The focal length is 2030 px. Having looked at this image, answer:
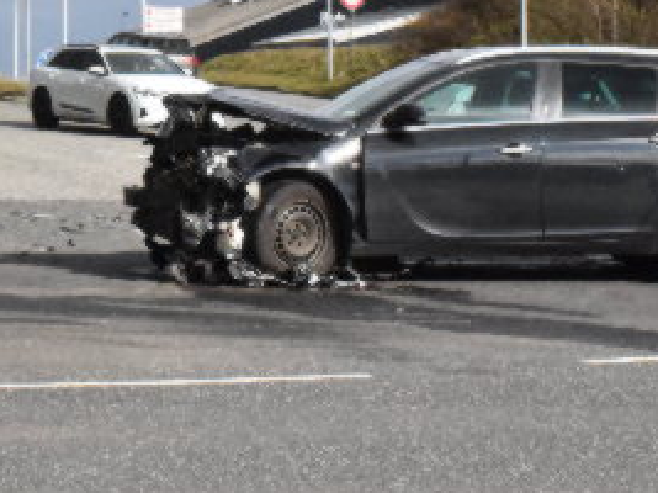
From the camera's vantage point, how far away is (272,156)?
522 inches

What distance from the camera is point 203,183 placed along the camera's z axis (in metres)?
13.3

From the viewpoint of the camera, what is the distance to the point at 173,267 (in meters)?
13.7

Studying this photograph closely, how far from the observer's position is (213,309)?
12331 mm

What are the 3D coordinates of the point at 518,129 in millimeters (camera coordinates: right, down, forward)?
(1276, -792, 13805)

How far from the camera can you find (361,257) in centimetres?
1451

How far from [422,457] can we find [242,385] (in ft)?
6.29

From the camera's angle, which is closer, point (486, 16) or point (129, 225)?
point (129, 225)

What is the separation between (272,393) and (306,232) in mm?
4316

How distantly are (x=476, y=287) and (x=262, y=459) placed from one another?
6.44m

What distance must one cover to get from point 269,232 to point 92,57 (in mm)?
24671

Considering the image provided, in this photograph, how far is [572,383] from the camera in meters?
9.52

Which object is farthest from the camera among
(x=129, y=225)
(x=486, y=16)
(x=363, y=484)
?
(x=486, y=16)

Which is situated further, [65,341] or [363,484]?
[65,341]

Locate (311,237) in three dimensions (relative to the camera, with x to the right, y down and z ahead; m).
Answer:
(-0.11, -0.06, 13.36)

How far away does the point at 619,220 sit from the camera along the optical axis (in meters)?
13.9

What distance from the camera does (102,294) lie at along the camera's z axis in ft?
42.9

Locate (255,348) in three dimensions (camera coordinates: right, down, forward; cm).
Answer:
(-39, 53, 1060)

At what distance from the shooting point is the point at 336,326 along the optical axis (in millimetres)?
11580

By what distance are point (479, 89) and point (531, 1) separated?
30946 millimetres

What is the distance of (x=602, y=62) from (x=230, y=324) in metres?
3.97

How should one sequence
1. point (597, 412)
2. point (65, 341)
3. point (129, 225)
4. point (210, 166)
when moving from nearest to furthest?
point (597, 412), point (65, 341), point (210, 166), point (129, 225)

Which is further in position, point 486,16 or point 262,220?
point 486,16
